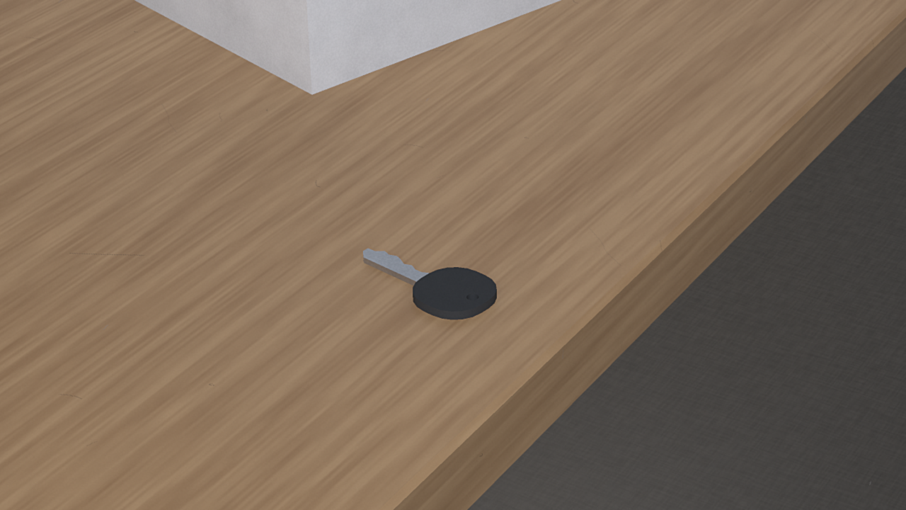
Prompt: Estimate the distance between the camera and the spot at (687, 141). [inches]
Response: The depth is 29.1 in.

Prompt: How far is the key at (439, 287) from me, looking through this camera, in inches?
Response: About 25.5 in.

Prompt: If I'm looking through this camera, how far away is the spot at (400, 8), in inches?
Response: 31.2 in.

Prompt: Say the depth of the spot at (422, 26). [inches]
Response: About 31.7 in from the camera.

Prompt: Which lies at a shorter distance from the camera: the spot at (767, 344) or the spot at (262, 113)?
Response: That would be the spot at (262, 113).

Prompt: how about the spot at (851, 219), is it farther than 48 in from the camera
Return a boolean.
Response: true

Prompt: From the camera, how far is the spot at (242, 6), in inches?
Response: Close to 31.3 in.

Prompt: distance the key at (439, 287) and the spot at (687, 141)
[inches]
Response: About 5.5 in.

